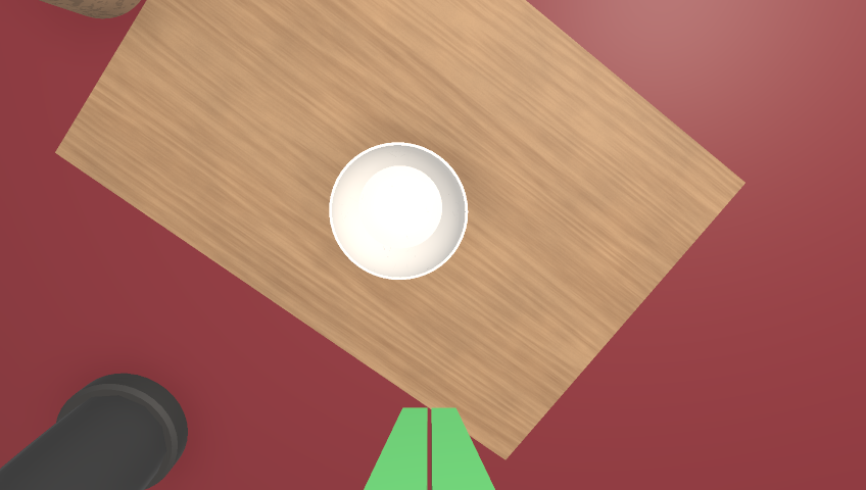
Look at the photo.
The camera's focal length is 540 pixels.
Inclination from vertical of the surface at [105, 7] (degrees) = 0 deg
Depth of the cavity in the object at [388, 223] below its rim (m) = 0.024 m
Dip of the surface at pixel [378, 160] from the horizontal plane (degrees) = 52 deg
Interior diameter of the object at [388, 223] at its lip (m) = 0.087 m
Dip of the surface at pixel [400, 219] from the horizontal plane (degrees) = 0 deg
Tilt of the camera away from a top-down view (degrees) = 12 deg
